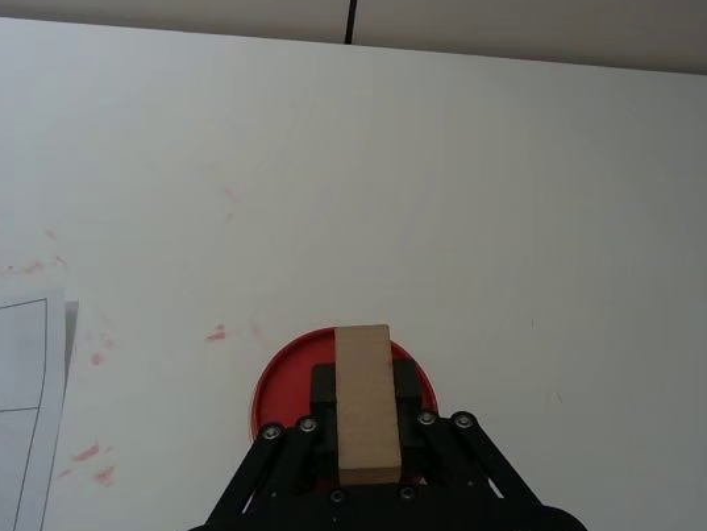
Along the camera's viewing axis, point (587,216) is 28.4 centimetres out.
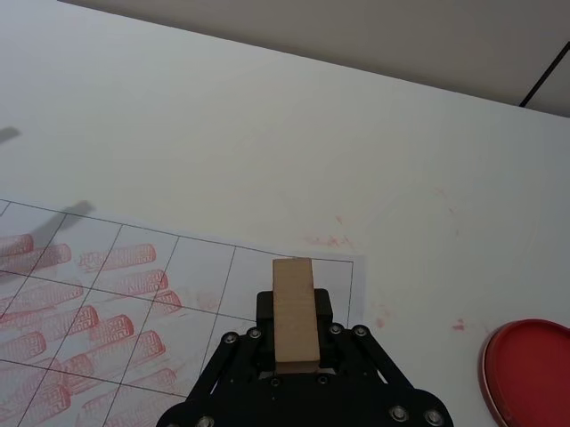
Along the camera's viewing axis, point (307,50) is 33.2 centimetres out.
